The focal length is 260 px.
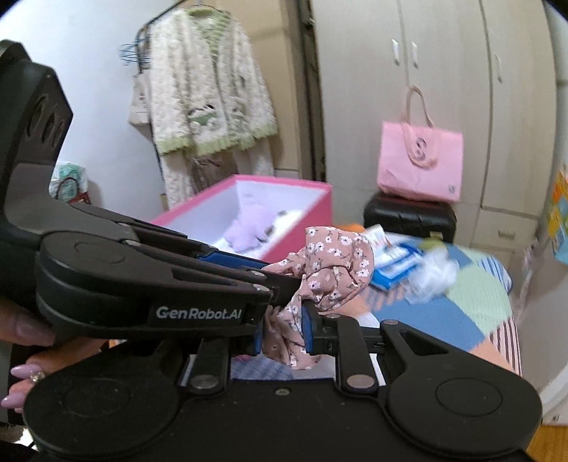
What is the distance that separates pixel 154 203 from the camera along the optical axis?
1.522 m

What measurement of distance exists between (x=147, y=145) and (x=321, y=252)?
159.6 centimetres

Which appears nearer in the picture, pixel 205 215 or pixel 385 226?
pixel 205 215

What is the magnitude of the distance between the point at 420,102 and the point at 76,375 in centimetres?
113.2

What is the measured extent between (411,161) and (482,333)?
0.756 metres

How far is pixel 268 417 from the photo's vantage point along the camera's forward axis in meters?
0.047

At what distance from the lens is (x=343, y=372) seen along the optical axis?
0.198 feet

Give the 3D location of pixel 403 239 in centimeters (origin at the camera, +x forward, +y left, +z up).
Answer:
(47.3, -23.5, 1.2)

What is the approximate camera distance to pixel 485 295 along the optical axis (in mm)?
314

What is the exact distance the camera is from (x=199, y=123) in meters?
0.901

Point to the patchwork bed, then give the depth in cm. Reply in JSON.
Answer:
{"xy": [444, 313], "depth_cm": 30.5}

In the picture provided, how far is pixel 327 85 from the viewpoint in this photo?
0.930m

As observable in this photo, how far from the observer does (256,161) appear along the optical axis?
128.2cm

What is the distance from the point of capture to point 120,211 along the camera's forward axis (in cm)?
132.5

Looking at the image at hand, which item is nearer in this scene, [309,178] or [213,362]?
[213,362]

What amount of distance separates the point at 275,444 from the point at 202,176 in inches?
66.29

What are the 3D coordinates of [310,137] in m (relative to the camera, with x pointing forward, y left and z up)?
(1.294, -0.150, 0.564)

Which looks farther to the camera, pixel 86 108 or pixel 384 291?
pixel 86 108
